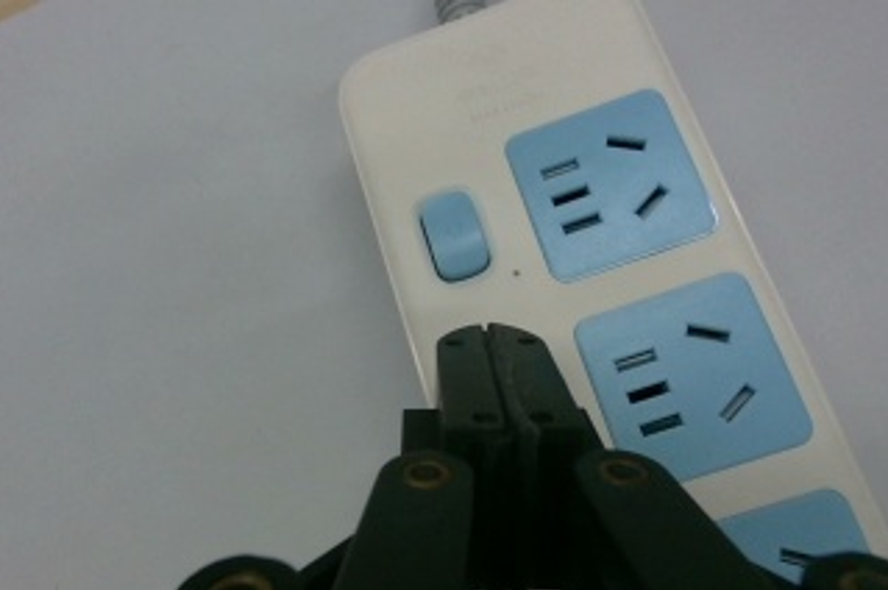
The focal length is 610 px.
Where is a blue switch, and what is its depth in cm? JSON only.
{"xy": [455, 237], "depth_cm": 12.4}
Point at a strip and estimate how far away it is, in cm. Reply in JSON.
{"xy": [502, 84], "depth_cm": 13.1}
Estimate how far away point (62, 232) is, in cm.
17.5
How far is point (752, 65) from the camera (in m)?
0.155
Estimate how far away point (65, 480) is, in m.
0.159
